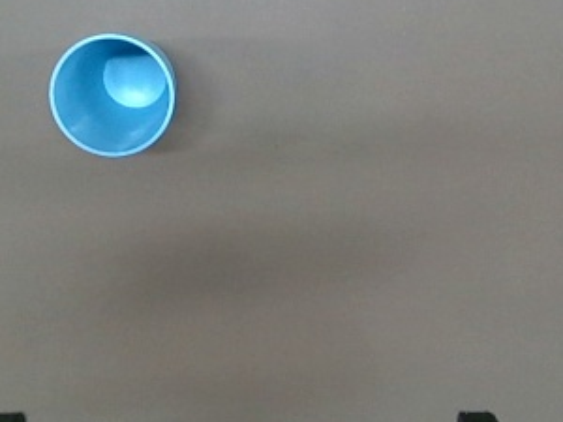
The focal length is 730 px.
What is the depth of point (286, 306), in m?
0.625
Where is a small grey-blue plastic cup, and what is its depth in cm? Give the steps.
Pixel: (111, 89)
Edge pixels: (112, 34), (112, 156)
Span in the image = 156 - 34 = 122 px
Physical span ~ 8.8 cm
Depth = focal length * physical span / span in the image = 730 * 8.8 / 122 = 52.7 cm
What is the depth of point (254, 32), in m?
0.565
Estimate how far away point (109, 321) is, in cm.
61.8
